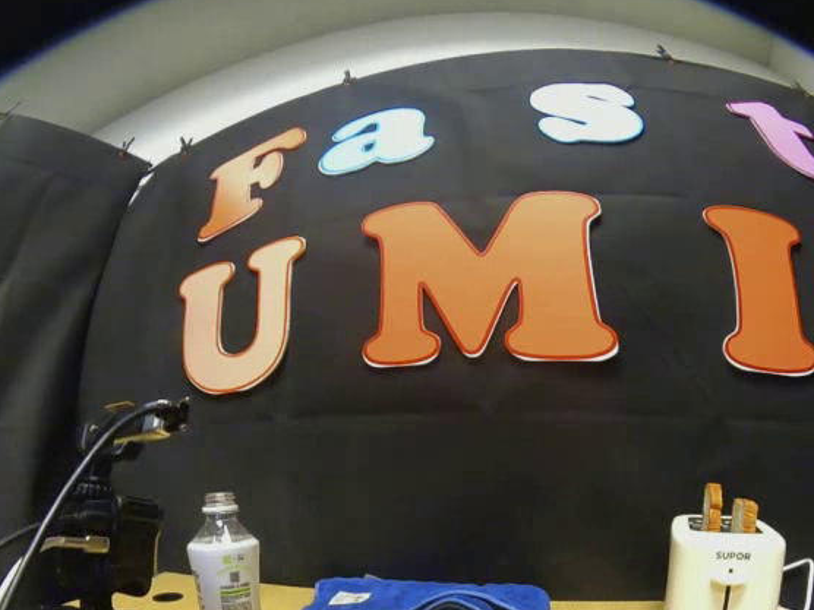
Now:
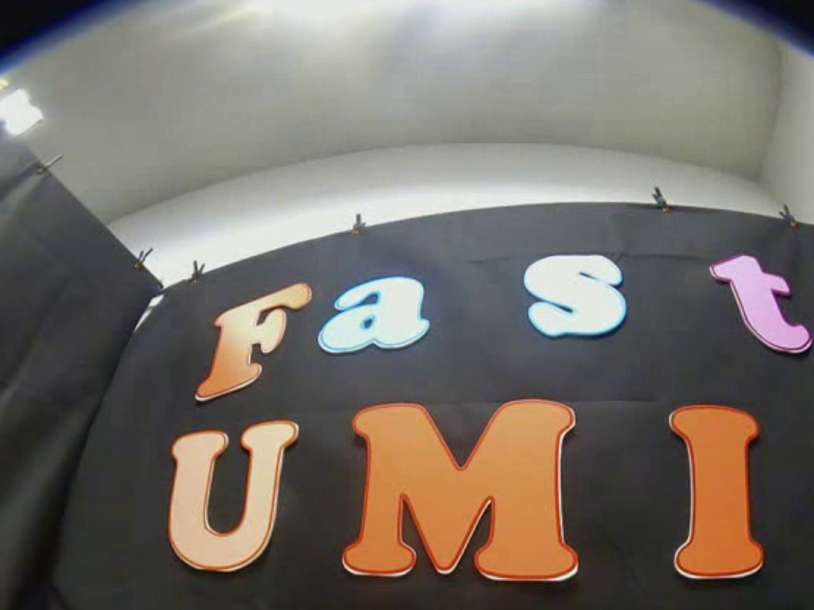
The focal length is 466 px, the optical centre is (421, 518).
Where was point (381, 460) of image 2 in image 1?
[395, 254]
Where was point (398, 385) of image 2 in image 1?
[407, 191]
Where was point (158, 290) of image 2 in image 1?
[147, 169]
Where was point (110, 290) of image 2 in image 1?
[96, 177]
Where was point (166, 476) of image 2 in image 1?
[175, 315]
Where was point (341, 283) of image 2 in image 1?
[337, 121]
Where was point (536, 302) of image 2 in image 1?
[545, 117]
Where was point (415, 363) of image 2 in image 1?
[422, 172]
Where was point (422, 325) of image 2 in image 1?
[426, 141]
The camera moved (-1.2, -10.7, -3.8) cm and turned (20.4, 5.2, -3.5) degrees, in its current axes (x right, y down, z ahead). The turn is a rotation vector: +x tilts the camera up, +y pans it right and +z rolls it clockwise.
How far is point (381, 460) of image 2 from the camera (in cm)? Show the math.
Match in image 1: (395, 254)
Lens distortion: too large to triangulate
Estimated depth ≈ 75.2 cm
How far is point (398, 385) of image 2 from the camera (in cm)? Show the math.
Match in image 1: (407, 191)
Lens distortion: too large to triangulate
Estimated depth ≈ 79.6 cm
